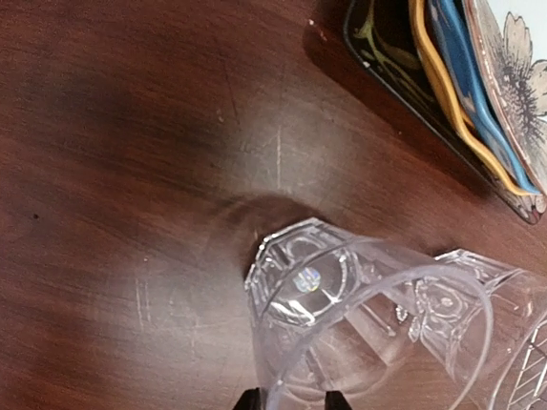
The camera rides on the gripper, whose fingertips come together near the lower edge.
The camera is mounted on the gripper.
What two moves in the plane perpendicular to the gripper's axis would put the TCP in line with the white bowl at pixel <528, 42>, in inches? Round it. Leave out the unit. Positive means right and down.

4, -5

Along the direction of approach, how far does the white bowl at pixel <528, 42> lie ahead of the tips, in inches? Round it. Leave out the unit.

3

